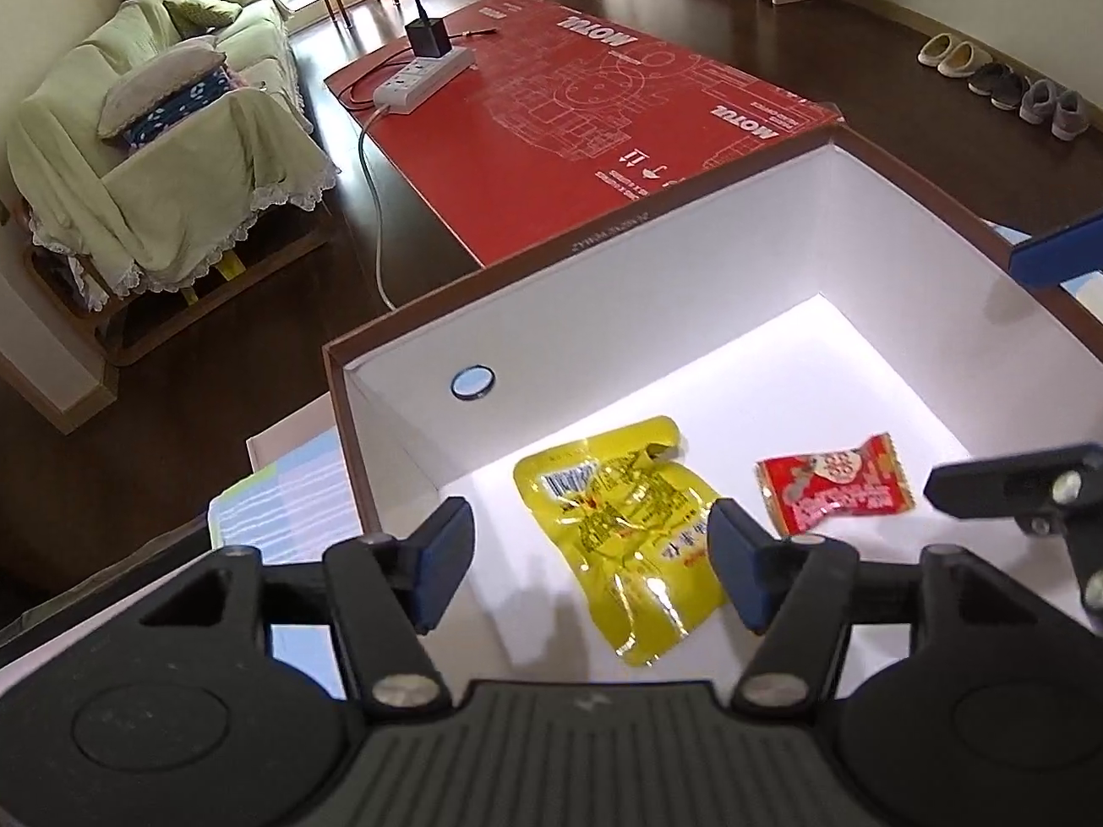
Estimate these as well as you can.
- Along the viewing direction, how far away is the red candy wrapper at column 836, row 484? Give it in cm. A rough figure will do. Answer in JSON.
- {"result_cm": 26}
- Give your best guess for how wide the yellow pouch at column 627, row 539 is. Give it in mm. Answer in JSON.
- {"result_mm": 73}
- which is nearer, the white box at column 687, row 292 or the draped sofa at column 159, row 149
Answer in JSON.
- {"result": "white box"}
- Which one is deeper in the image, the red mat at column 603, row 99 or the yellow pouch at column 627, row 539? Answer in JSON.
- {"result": "red mat"}
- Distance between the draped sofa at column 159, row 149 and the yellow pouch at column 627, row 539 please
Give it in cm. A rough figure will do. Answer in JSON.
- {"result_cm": 167}
